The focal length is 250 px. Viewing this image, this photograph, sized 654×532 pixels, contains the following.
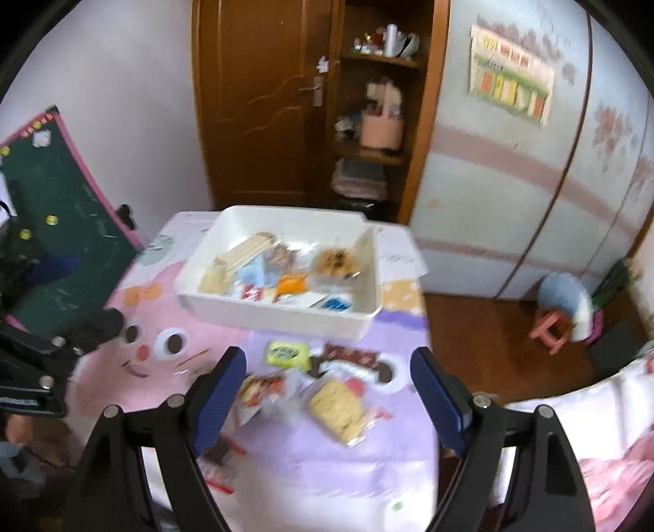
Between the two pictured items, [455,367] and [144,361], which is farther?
[455,367]

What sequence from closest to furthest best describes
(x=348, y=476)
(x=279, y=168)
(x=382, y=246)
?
(x=348, y=476), (x=382, y=246), (x=279, y=168)

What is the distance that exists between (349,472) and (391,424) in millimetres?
90

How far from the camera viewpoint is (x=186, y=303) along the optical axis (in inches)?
16.62

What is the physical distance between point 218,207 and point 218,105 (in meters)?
0.802

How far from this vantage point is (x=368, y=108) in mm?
1133

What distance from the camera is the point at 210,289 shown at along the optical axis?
0.401m

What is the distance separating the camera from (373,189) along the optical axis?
118.8 cm

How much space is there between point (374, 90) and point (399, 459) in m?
1.127

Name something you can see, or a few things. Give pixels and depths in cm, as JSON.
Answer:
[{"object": "white bin", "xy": [278, 315], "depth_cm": 34.2}, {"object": "table mat", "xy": [123, 368], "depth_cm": 31.1}, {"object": "yellow cracker pack", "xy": [337, 405], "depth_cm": 28.8}]

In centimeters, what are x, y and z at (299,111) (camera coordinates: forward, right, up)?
(122.5, -16.8, 100.6)

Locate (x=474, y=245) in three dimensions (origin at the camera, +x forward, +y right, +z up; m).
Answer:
(1.077, 0.723, 0.178)

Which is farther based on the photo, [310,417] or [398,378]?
[398,378]

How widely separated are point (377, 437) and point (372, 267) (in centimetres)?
26.6

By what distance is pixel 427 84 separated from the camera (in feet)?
1.914

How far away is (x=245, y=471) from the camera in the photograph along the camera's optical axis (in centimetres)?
24.2

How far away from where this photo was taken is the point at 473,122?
664 millimetres

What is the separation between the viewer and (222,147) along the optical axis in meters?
1.405
